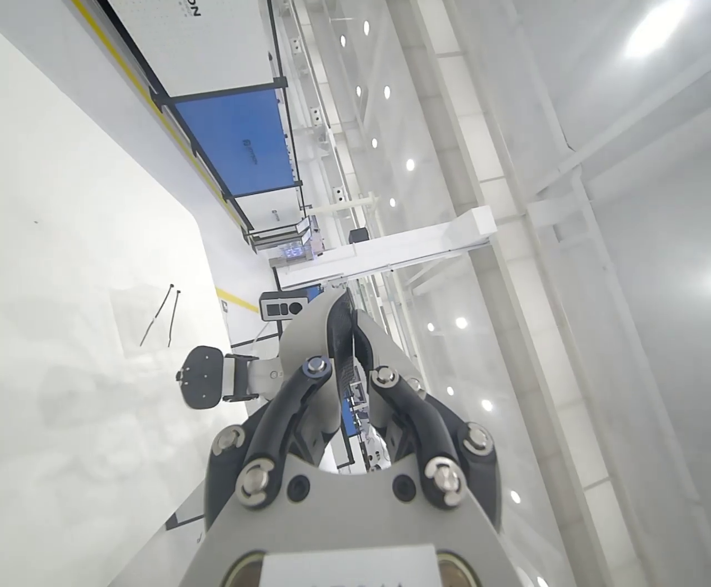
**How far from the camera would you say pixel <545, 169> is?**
Pixel <545, 169> has a depth from the camera of 2.78 m.

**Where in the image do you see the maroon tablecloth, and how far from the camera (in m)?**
I can't answer that: there isn't a maroon tablecloth in the photo.

